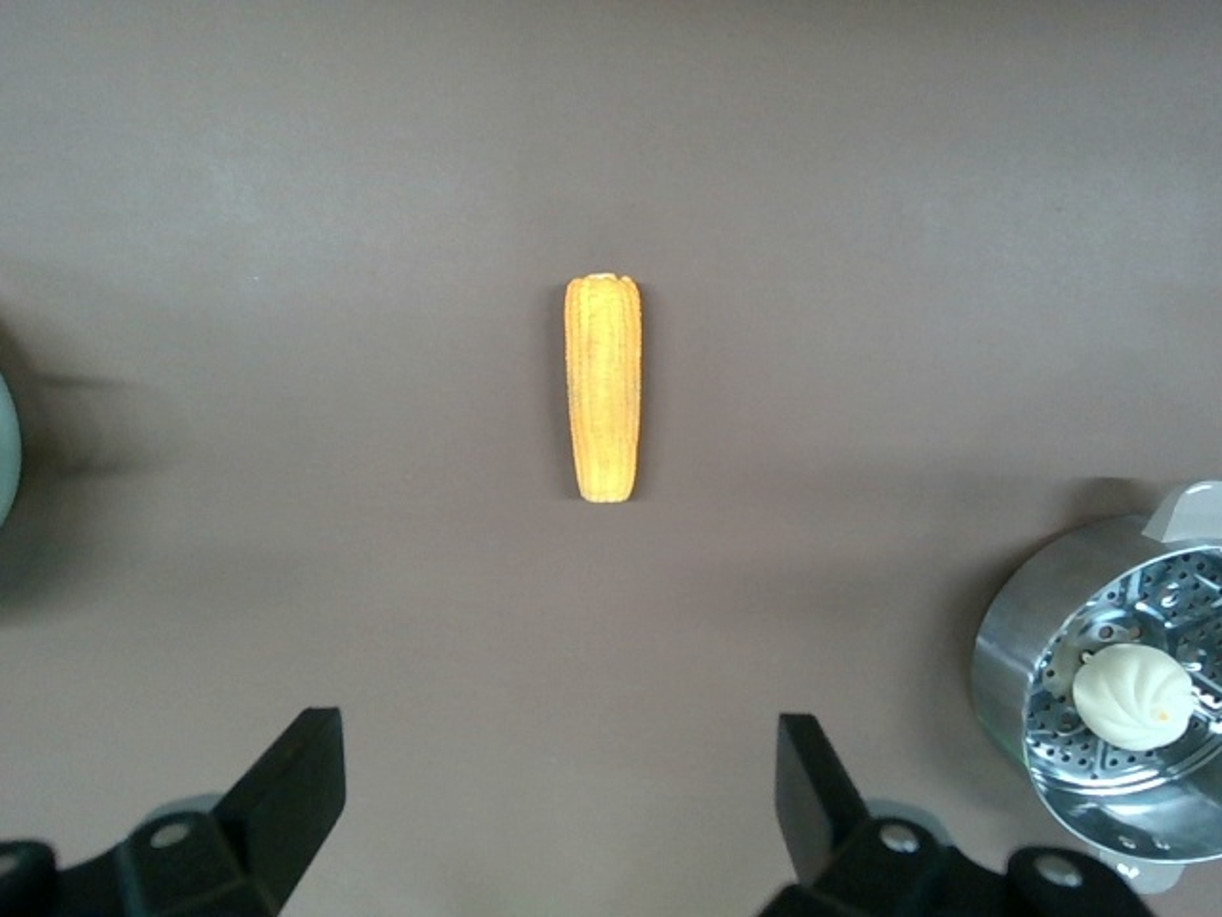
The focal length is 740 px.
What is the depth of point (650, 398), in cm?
53.5
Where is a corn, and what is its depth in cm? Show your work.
Location: (600, 300)
Endpoints: (603, 274), (603, 501)
Apparent size = 501 − 274 = 227 px
Real size ≈ 15.2 cm
Distance = focal length × real size / apparent size = 740 × 15.2 / 227 = 49.6 cm
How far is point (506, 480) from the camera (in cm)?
54.7
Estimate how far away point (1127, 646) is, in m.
0.562
